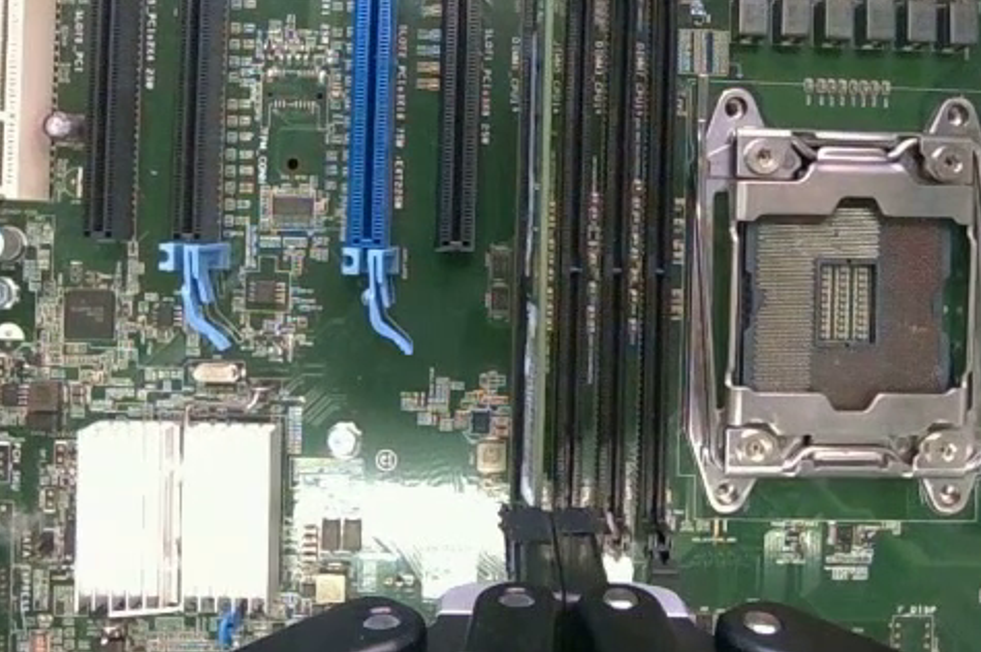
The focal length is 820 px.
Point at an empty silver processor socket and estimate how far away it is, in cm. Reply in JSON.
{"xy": [853, 296], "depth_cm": 19.8}
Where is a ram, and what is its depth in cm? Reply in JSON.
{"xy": [544, 246], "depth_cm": 19.1}
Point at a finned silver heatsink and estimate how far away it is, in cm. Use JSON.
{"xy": [174, 508], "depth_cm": 18.6}
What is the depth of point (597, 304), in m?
0.197
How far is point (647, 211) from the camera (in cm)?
19.7
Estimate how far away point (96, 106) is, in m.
0.188
